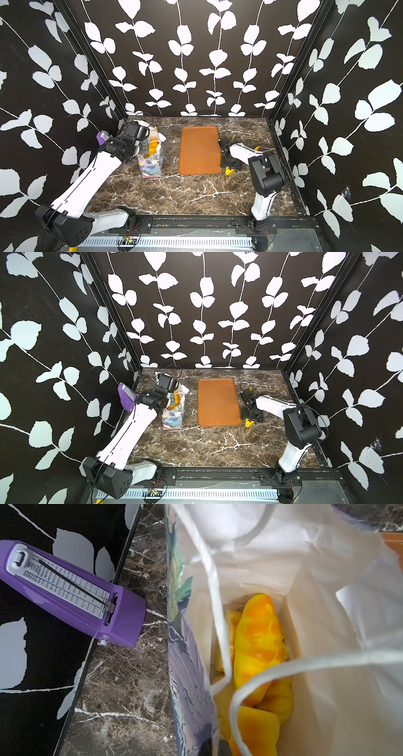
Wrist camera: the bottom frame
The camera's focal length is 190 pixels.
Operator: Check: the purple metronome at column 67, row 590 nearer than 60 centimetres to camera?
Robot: Yep
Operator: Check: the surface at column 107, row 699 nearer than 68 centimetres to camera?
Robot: Yep
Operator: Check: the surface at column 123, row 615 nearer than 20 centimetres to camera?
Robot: Nope
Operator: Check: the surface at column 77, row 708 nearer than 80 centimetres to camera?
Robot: Yep
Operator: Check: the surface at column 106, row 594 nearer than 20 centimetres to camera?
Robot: Nope
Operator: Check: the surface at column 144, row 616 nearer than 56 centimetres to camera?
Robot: Yep
